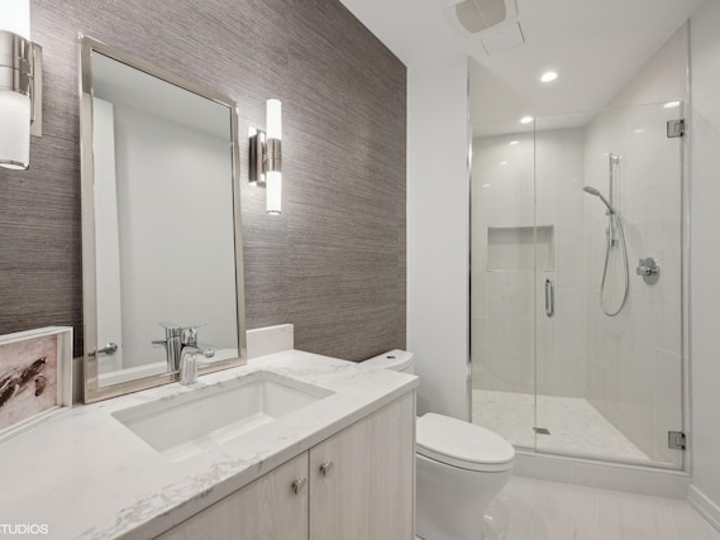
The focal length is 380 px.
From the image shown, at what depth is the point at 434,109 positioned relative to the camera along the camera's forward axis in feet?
7.82

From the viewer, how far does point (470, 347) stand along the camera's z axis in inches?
90.1

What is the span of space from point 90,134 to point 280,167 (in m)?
0.57

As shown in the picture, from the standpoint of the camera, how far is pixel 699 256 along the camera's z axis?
75.0 inches

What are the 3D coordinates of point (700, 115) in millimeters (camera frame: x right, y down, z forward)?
(1661, -754, 1905)

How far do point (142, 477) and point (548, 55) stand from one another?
9.25 feet

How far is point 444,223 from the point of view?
7.74 ft

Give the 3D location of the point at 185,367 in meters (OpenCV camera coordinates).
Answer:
(-0.50, 0.28, 1.07)

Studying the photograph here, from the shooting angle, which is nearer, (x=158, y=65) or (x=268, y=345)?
(x=158, y=65)

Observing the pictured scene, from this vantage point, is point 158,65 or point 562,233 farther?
point 562,233

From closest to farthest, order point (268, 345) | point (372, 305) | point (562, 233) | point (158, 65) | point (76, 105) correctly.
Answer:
1. point (76, 105)
2. point (158, 65)
3. point (268, 345)
4. point (372, 305)
5. point (562, 233)

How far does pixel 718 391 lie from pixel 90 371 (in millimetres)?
2472

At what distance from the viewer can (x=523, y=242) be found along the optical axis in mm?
2605

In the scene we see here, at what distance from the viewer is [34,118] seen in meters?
0.83

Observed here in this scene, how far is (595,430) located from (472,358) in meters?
0.88

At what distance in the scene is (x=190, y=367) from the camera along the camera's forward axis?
1.07 meters

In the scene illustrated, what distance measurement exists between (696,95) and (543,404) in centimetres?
193

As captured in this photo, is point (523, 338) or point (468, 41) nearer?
point (468, 41)

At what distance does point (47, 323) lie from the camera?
34.1 inches

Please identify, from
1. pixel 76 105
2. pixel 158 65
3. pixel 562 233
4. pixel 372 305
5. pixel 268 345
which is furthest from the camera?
pixel 562 233

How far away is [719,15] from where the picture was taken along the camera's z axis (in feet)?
5.81

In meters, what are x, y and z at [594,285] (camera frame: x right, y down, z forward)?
(1.56, 0.10, 2.59)

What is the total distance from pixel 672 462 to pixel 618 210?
1420 mm
